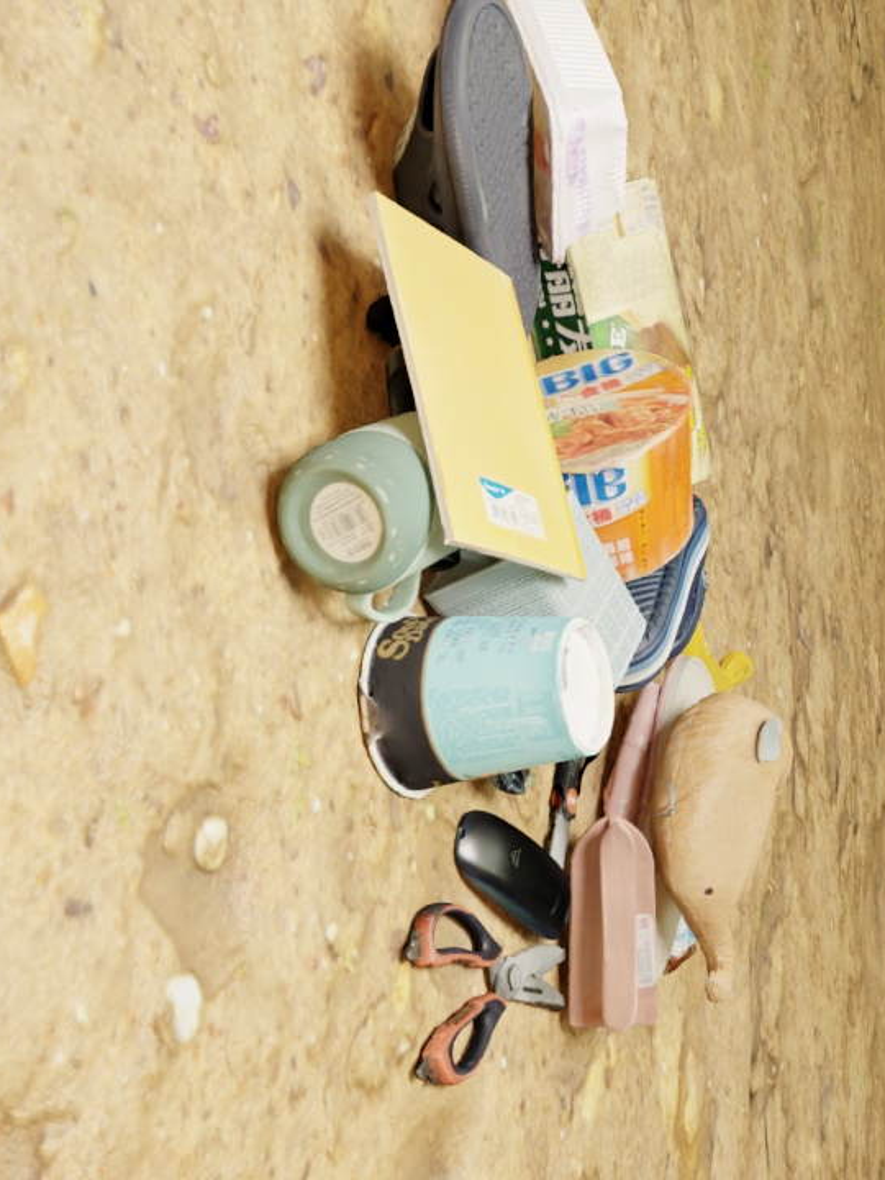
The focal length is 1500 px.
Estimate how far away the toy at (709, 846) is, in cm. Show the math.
Opposite edges: (778, 714), (707, 993)
Real size parallel to the image plane ≈ 21.4 cm
Size in the image = √((778 − 707)² + (993 − 714)²) = 288 px
Distance from the camera = focal length × real size ÷ size in the image = 1500 × 21.4 ÷ 288 = 111.5 cm
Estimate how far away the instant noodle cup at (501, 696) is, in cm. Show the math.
Opposite edges: (360, 707), (614, 707)
Real size parallel to the image plane ≈ 14.7 cm
Size in the image = 614 − 360 = 254 px
Distance from the camera = focal length × real size ÷ size in the image = 1500 × 14.7 ÷ 254 = 86.8 cm
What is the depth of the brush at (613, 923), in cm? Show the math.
Opposite edges: (613, 816), (613, 1030)
Real size parallel to the image plane ≈ 15.0 cm
Size in the image = 1030 − 816 = 214 px
Distance from the camera = focal length × real size ÷ size in the image = 1500 × 15.0 ÷ 214 = 105.1 cm
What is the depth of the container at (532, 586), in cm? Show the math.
Opposite edges: (429, 608), (586, 517)
Real size parallel to the image plane ≈ 11.4 cm
Size in the image = √((586 − 429)² + (608 − 517)²) = 181 px
Distance from the camera = focal length × real size ÷ size in the image = 1500 × 11.4 ÷ 181 = 94.5 cm
